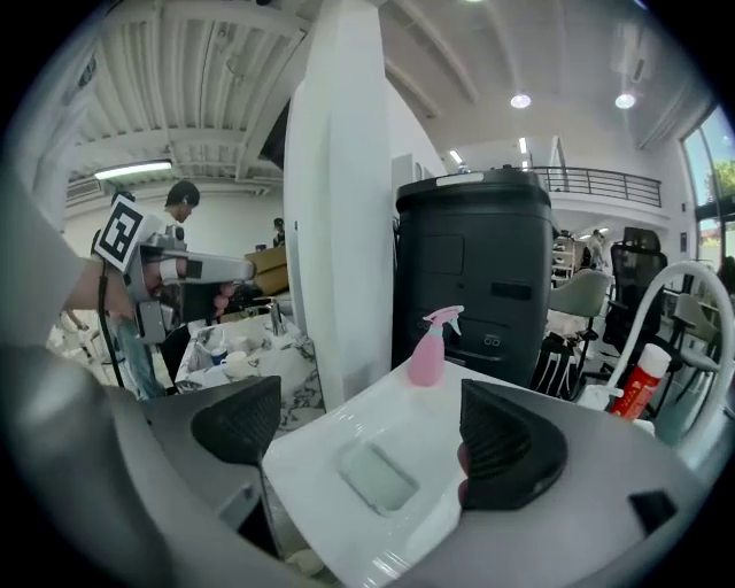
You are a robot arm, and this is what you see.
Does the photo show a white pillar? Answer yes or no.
yes
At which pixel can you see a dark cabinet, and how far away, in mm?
(477, 264), 453 mm
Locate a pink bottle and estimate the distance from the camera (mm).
(428, 345), 390 mm
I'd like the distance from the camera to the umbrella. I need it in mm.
not in the image
